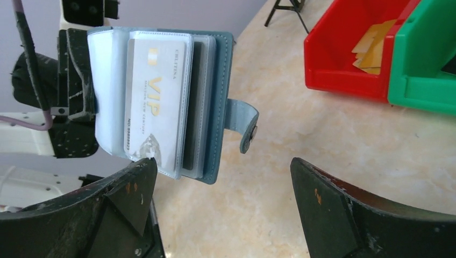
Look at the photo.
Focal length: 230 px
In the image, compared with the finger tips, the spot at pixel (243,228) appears lower.
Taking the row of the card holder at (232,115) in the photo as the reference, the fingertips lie below it.
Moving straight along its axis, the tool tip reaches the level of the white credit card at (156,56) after 2 inches.
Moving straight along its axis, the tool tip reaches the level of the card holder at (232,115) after 1 inch.
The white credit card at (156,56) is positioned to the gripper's left.
